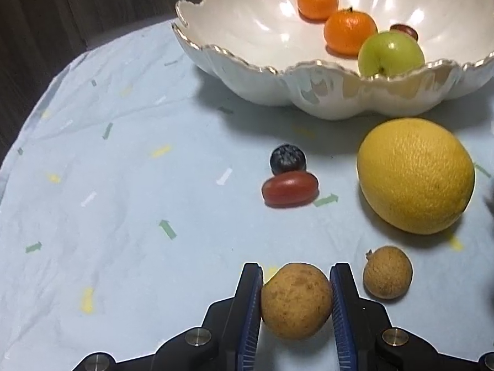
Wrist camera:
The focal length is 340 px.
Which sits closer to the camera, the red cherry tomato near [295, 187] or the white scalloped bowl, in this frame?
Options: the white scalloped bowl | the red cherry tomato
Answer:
the red cherry tomato
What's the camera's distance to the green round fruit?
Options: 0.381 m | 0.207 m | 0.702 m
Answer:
0.207 m
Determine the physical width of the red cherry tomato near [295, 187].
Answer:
0.018 m
